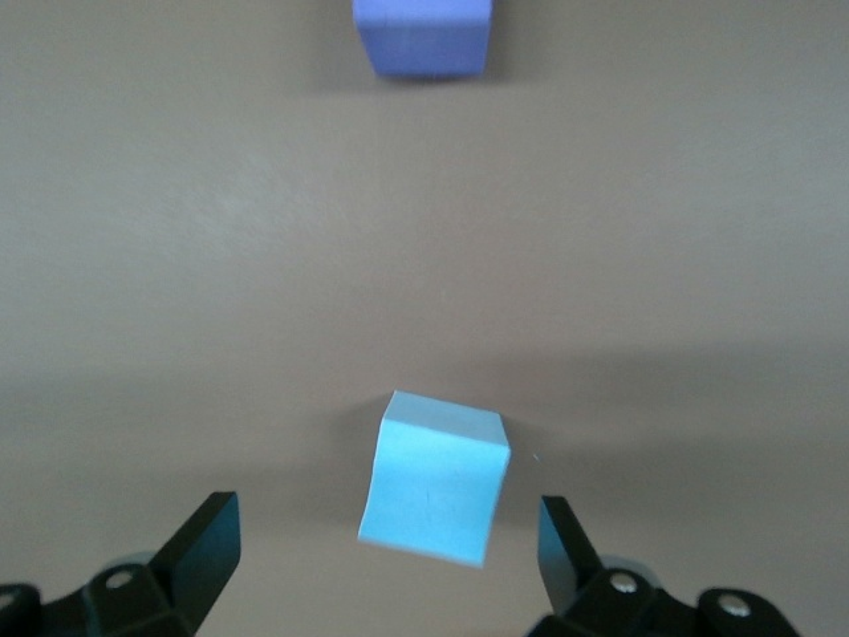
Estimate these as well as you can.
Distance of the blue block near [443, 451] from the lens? 23.5 cm
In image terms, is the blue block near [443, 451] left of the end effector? no
